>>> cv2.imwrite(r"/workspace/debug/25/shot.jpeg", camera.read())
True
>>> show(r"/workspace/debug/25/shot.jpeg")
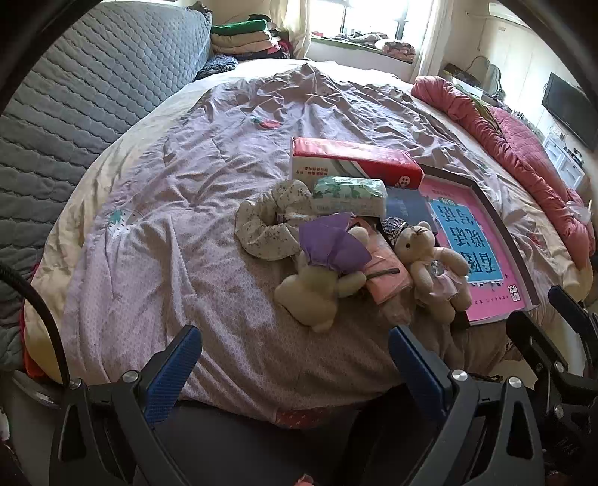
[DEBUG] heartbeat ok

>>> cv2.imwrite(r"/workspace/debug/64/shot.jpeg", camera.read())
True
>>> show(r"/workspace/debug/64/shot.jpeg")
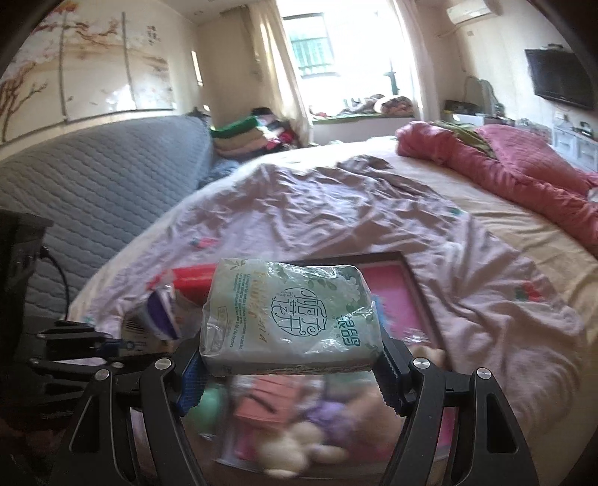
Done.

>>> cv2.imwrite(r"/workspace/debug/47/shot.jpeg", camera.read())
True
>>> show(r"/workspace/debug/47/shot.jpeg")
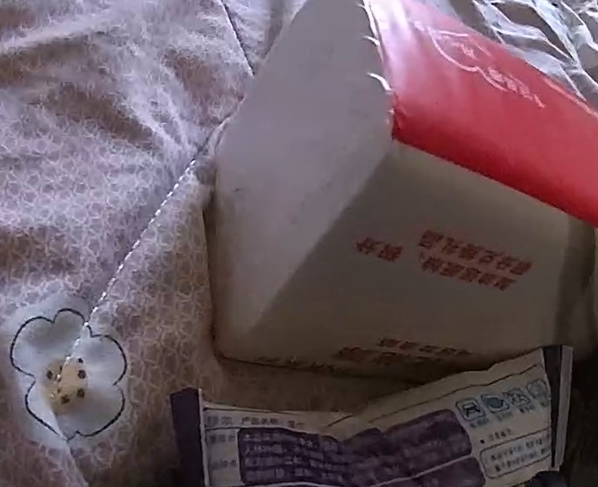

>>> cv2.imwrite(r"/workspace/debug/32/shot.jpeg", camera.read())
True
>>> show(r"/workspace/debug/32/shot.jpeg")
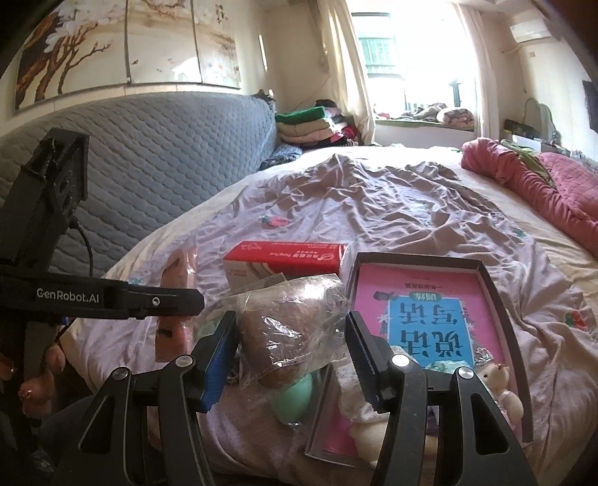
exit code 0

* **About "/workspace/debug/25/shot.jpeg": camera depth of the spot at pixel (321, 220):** 195 mm.
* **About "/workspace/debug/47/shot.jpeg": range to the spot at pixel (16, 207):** 115 mm.
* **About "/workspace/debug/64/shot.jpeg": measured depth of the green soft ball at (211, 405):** 187 mm.
